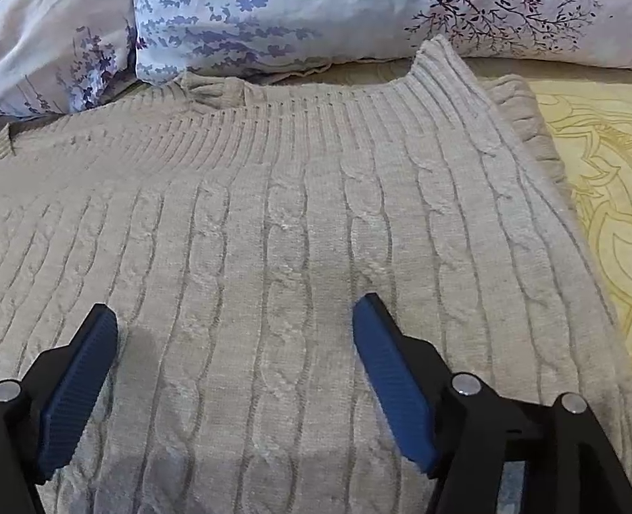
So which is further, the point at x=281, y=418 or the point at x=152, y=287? point at x=152, y=287
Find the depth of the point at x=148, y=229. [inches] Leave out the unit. 5.7
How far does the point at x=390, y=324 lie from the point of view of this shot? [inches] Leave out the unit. 3.9
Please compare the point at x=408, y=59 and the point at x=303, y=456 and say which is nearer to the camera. point at x=303, y=456
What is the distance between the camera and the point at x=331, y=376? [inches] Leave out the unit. 4.1
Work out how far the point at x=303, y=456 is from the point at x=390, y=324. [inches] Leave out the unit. 1.6
